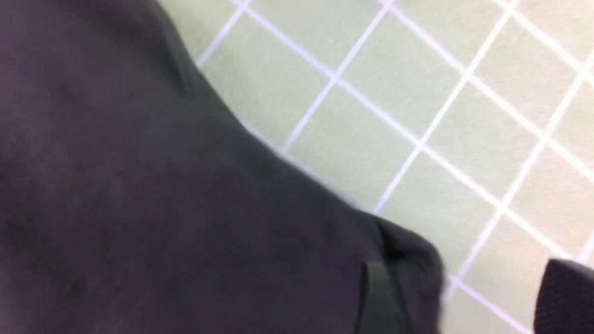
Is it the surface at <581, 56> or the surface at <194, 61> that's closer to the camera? surface at <194, 61>
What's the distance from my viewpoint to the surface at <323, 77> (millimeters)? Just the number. 191
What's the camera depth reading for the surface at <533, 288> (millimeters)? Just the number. 200
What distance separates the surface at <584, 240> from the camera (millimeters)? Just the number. 206
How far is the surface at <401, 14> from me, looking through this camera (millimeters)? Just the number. 199
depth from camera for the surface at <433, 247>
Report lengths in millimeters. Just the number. 189
